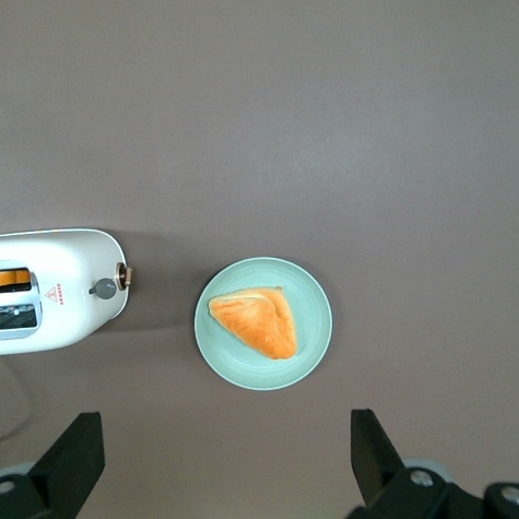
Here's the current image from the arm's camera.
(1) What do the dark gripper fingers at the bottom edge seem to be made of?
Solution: They seem to be made of black plastic.
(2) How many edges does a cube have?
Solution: Twelve edges
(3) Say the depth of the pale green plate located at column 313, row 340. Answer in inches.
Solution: 24.8
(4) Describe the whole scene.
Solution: A golden pastry sits on a pale green plate on a plain grey-brown surface. A white toaster with a slice of bread in one slot is partly in view at the left. Two black gripper fingers reach in from the bottom corners.
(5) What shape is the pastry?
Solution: It is roughly triangular with rounded corners.
